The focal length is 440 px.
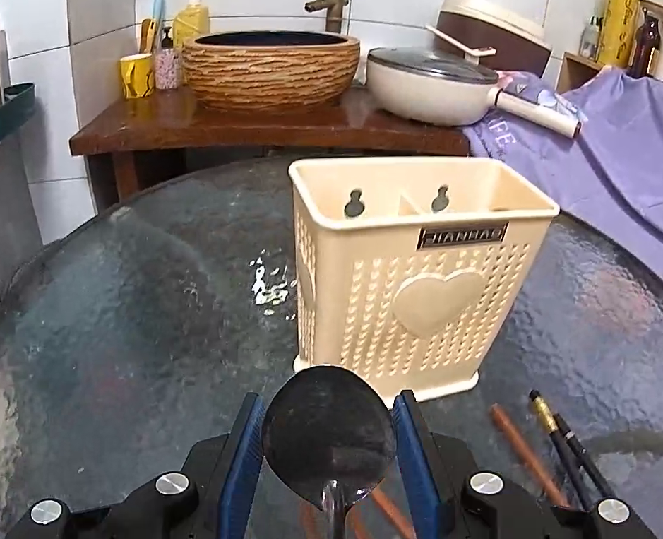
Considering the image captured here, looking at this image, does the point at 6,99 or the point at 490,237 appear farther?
the point at 6,99

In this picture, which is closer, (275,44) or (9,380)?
(9,380)

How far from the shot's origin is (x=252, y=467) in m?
0.092

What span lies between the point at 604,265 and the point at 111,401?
559 millimetres

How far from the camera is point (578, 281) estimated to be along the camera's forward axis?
17.41 inches

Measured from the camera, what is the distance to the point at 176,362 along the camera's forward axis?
12.39 inches

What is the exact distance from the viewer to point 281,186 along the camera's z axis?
56.3 centimetres

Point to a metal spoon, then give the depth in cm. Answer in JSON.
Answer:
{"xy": [330, 438], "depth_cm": 10.6}

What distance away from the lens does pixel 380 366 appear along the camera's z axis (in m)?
0.262

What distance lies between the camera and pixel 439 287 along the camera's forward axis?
228mm

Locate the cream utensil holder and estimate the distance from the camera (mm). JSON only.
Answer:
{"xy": [418, 275], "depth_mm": 218}

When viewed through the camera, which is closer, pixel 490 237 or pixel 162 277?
pixel 490 237

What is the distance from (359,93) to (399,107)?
0.230 metres

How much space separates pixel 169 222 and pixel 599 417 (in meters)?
0.481

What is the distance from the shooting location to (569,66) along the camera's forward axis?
112.2 centimetres

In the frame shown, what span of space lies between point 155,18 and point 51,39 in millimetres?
381

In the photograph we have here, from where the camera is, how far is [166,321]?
34.9cm

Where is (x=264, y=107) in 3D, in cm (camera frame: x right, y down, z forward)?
(-12.9, -31.3, 79.0)

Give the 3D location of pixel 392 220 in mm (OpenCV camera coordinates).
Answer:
(27, -22, 192)
